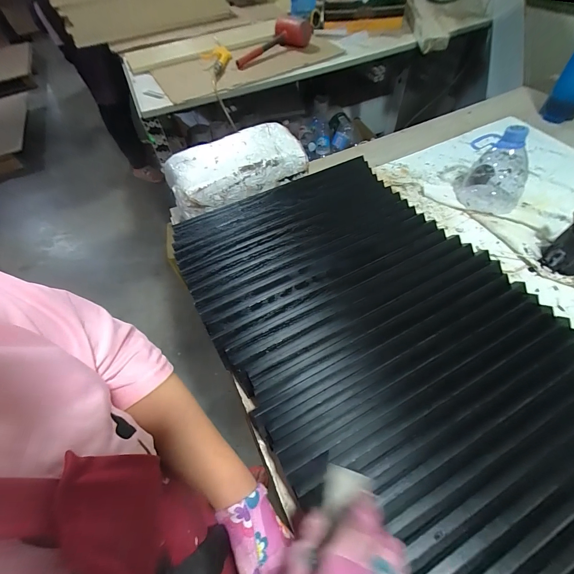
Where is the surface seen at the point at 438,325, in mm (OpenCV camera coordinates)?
(195, 50, 383)

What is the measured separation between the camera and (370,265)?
44.1 cm

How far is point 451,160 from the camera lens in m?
0.65

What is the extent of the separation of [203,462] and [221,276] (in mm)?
250

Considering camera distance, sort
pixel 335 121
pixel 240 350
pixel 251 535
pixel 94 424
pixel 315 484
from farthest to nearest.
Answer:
pixel 335 121, pixel 240 350, pixel 315 484, pixel 251 535, pixel 94 424

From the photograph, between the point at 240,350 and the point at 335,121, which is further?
the point at 335,121

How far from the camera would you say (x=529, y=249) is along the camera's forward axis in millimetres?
489

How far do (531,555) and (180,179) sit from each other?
0.63m

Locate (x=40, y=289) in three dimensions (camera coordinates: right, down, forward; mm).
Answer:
(-194, 2, 233)

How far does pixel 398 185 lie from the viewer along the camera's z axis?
0.61m

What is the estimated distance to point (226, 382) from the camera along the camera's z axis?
1.40m

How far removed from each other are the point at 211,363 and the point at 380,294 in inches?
47.86

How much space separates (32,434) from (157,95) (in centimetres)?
124.5

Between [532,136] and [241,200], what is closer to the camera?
[241,200]

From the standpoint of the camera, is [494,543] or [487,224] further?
[487,224]

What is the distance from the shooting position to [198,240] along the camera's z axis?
1.622 ft

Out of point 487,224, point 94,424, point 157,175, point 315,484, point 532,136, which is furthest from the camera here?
point 157,175

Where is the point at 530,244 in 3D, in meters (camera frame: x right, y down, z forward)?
(0.406, -0.070, 0.493)

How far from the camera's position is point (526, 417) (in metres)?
0.32

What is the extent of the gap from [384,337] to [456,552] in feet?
0.68

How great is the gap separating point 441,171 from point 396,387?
1.661ft

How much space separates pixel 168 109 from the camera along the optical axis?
1.04m

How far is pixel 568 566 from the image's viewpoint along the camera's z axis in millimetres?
253
